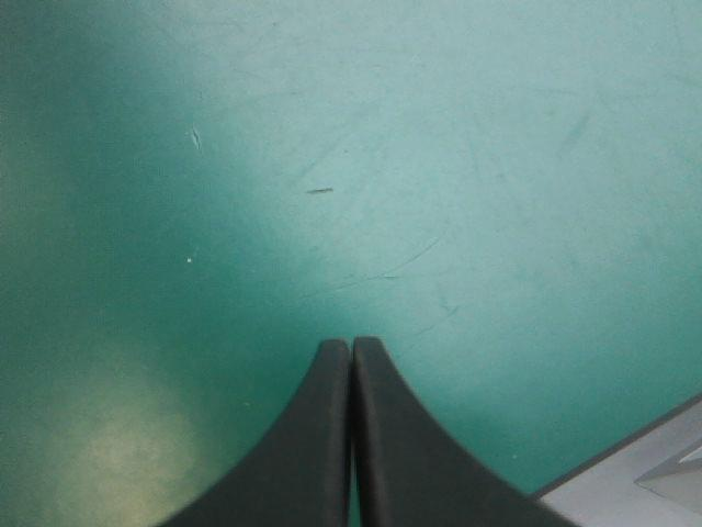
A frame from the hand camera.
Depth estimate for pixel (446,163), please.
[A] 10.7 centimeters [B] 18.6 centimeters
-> [B] 18.6 centimeters
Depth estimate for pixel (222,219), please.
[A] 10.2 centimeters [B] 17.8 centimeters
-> [B] 17.8 centimeters
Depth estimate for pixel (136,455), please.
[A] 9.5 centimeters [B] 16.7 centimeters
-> [B] 16.7 centimeters
